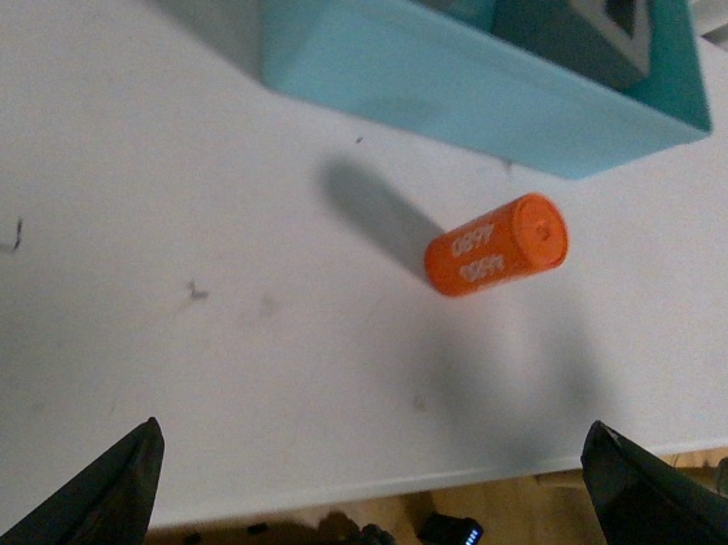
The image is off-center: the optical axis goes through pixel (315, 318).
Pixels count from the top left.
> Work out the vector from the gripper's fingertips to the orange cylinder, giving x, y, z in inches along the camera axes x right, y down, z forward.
(4.0, -2.5, 7.1)
